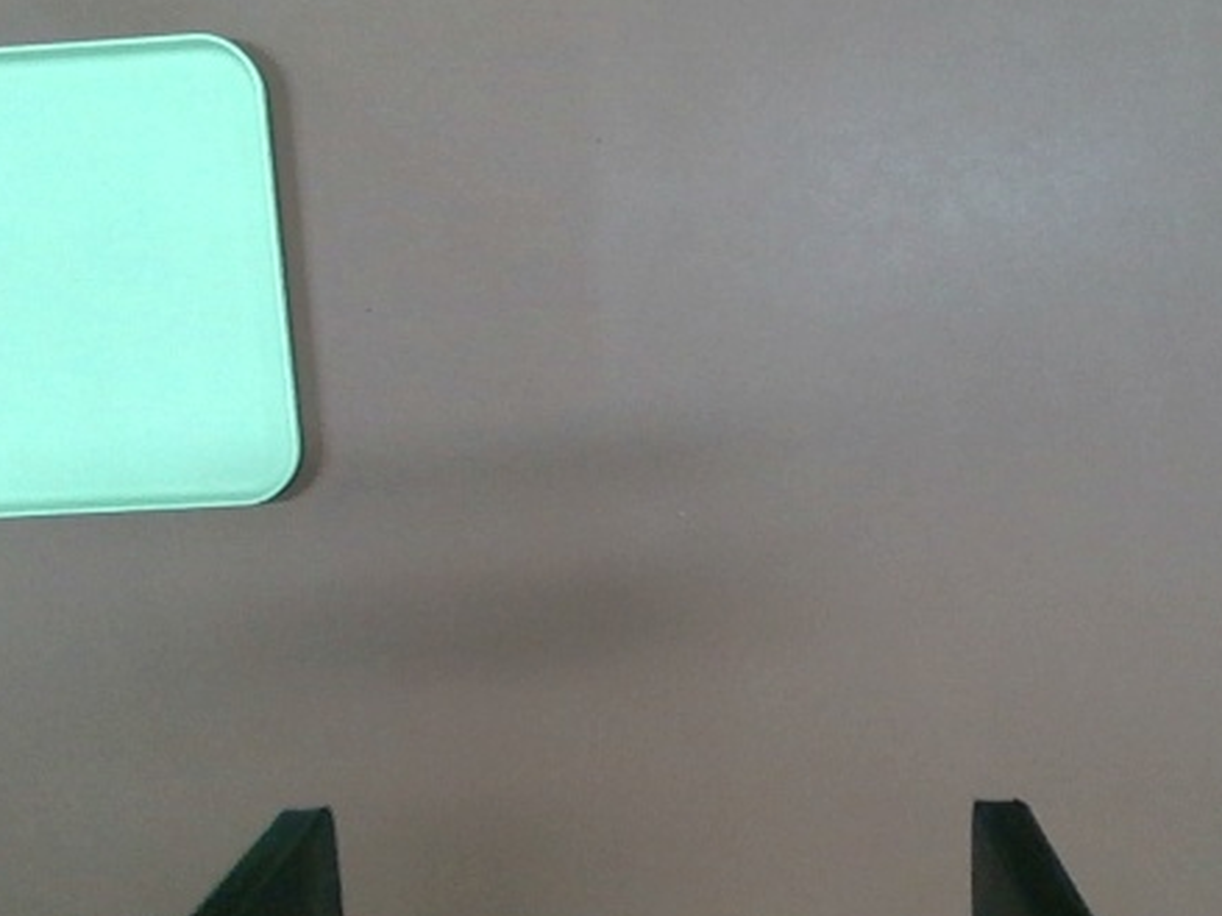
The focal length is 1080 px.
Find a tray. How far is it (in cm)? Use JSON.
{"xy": [62, 304], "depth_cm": 61.7}
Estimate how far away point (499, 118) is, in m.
0.601
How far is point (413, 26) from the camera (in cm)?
59.6
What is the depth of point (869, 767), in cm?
63.7
